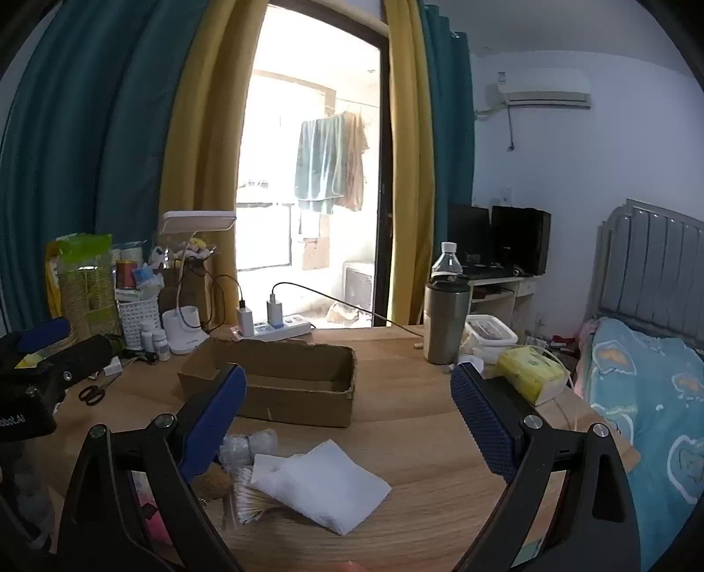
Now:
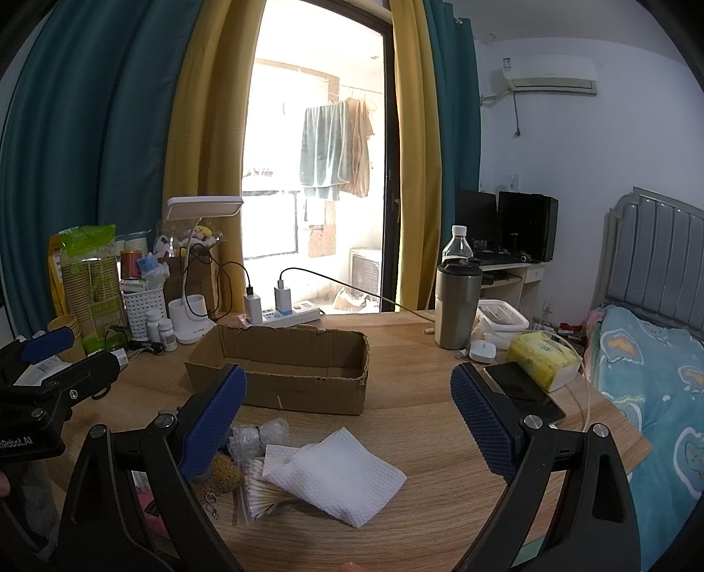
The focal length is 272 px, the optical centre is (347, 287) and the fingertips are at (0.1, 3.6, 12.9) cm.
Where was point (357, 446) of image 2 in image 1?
[343, 457]
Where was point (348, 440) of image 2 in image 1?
[334, 451]
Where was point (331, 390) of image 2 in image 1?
[319, 403]
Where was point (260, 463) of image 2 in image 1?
[249, 471]
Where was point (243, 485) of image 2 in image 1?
[232, 492]
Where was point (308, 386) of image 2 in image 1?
[297, 399]
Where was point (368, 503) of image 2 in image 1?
[353, 511]
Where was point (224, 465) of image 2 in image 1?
[214, 473]
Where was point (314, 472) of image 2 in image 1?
[301, 481]
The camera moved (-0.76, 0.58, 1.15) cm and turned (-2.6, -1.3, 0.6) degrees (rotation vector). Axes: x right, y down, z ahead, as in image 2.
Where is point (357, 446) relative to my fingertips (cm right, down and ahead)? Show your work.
Same point in image 1: (343, 457)
Lens distortion: too large to triangulate
Depth by eye ≈ 25.7 cm
Right of the camera ≈ 1.0 cm
Down from the camera ≈ 17.1 cm
From the fingertips = (right, down, depth) - fingertips = (1.0, 17.1, 25.7) - (0.1, 3.6, 12.9) = (0.9, 13.5, 12.8) cm
Between the fingers? no
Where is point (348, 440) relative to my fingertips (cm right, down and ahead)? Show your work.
Same point in image 1: (334, 451)
Lens distortion: too large to triangulate
Depth by eye ≈ 26.1 cm
Right of the camera ≈ 0.0 cm
Down from the camera ≈ 16.5 cm
From the fingertips = (right, down, depth) - fingertips = (0.0, 16.5, 26.1) - (0.1, 3.6, 12.9) = (-0.1, 12.9, 13.2) cm
Between the fingers? no
